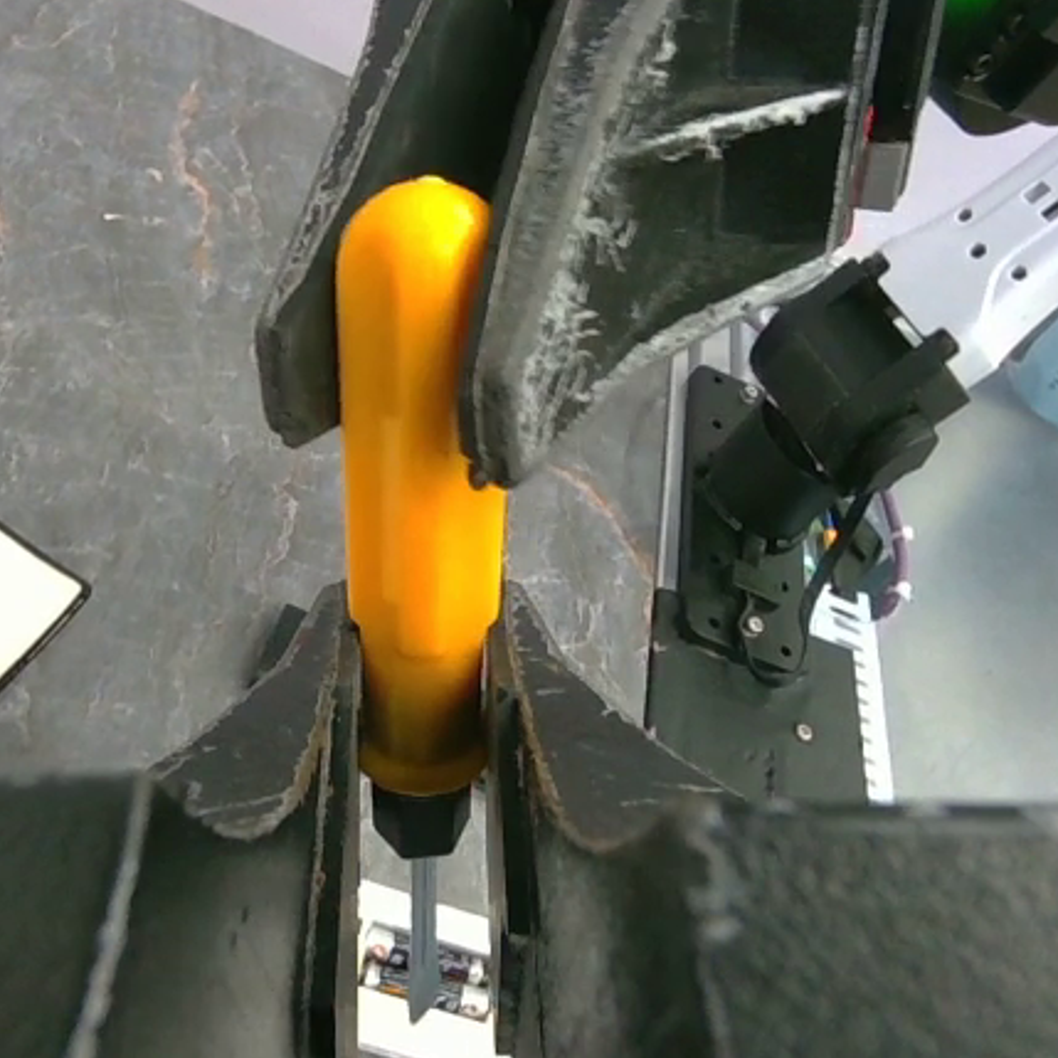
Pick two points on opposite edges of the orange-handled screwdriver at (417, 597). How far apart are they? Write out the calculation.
Actual size: about 1.8 cm
Opposite edges: (348, 600), (498, 594)
Size in pixels = sqrt((498 - 348)^2 + (600 - 594)^2) = 150 px
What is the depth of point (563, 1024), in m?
0.064
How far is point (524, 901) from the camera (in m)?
0.068
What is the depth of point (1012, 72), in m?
0.218
